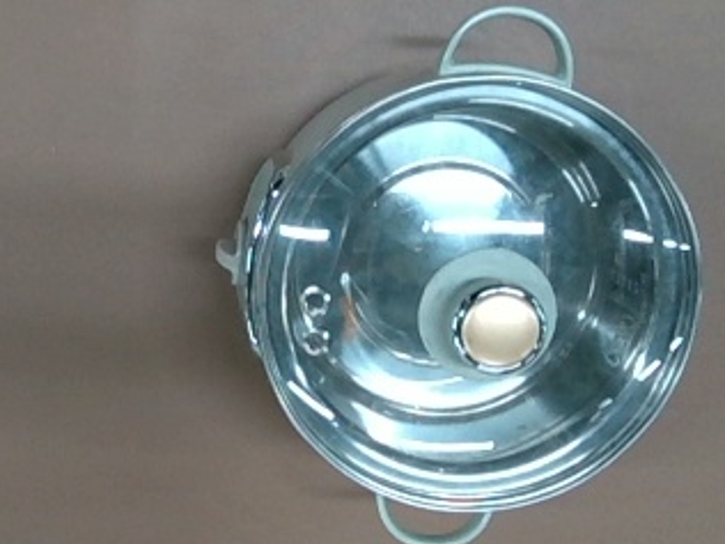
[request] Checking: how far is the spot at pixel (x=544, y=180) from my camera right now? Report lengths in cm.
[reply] Roughly 55.4 cm from the viewpoint.
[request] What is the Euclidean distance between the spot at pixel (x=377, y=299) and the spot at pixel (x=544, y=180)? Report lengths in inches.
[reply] Around 5.0 in.
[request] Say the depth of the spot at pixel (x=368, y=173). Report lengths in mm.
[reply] 546 mm from the camera.
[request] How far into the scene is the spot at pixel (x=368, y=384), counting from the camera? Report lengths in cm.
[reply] Close to 54.7 cm.
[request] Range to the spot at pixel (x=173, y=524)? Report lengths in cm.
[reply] I'd say 63.5 cm.
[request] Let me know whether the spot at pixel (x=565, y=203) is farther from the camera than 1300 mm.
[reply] no
